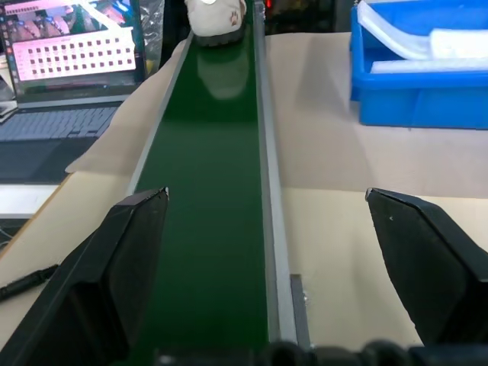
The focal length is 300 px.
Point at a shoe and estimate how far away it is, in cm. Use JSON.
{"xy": [217, 23], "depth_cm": 35.8}
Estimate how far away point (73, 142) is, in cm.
50.7
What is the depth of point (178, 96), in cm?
28.7
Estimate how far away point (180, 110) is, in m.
0.266
